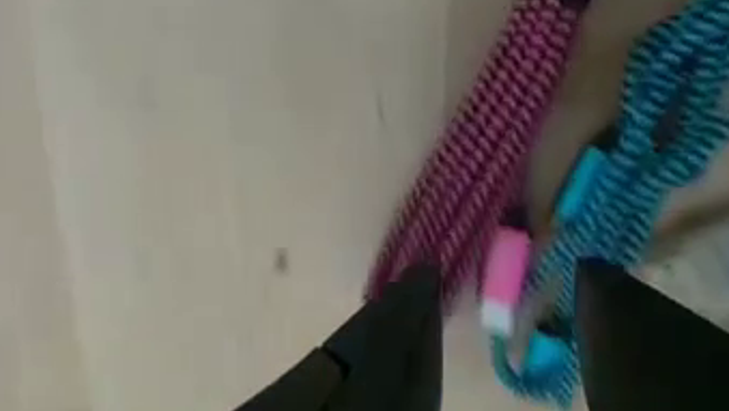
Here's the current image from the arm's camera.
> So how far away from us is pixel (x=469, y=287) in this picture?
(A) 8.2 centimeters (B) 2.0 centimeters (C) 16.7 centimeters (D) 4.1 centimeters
C
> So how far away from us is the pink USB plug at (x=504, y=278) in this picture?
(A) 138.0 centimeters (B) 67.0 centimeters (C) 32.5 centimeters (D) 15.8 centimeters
D
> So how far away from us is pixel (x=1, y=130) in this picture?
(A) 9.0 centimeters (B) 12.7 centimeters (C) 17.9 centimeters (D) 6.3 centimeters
C
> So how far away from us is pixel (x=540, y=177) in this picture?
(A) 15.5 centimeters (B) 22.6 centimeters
A
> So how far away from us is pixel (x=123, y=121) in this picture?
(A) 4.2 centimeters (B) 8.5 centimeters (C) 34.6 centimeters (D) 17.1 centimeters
D
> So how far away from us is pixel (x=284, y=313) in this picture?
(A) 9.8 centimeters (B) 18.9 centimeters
B
